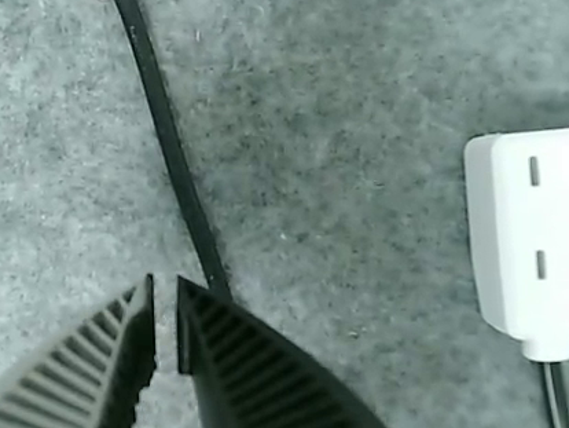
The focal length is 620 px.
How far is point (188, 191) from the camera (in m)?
0.151
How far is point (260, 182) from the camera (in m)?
0.157
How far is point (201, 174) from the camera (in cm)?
15.6
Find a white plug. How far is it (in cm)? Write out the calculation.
Location: (544, 190)
Edge pixels: (540, 131), (556, 361)
Size in pixels = sqrt((556 - 540)**2 + (361 - 131)**2) = 231 px
Physical size ~ 5.5 cm
Depth = focal length * physical size / size in pixels = 620 * 5.5 / 231 = 14.8 cm
